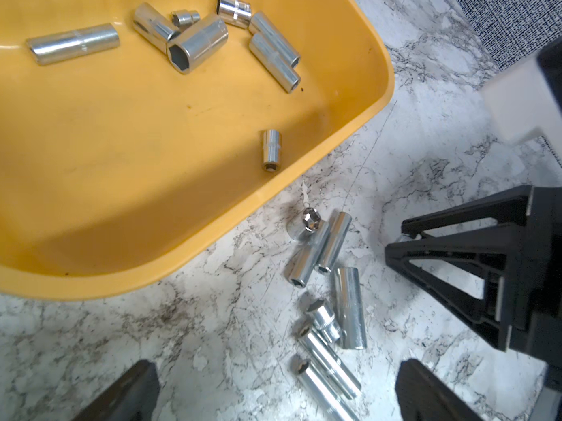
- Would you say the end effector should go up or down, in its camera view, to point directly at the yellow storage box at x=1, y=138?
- It's up.
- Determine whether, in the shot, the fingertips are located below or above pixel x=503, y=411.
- The fingertips appear above pixel x=503, y=411 in the shot.
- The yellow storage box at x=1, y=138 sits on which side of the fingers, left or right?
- From what I can see, left.
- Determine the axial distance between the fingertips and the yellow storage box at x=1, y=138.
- The yellow storage box at x=1, y=138 is 2.6 inches ahead.
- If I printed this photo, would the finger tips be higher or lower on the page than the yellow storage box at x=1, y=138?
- The finger tips are lower in the photo.
